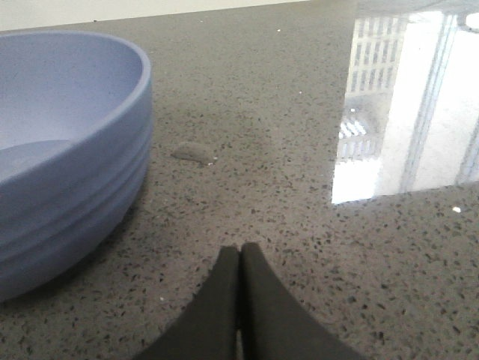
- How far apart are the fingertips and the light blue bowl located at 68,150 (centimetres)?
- About 6.4 cm.
